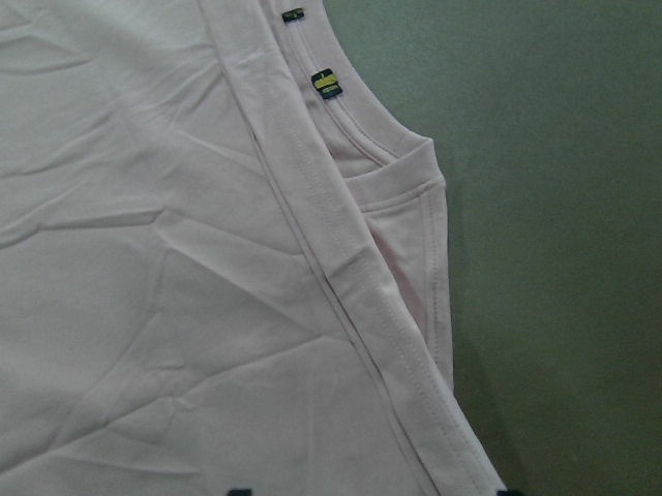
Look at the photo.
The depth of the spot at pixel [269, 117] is 25.3 centimeters.
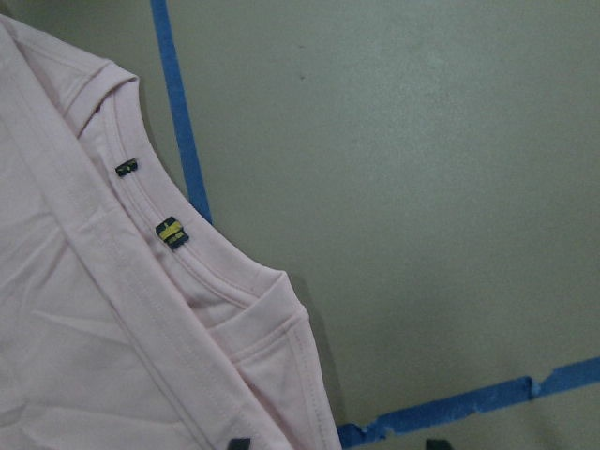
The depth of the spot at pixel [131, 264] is 22.8 centimeters.
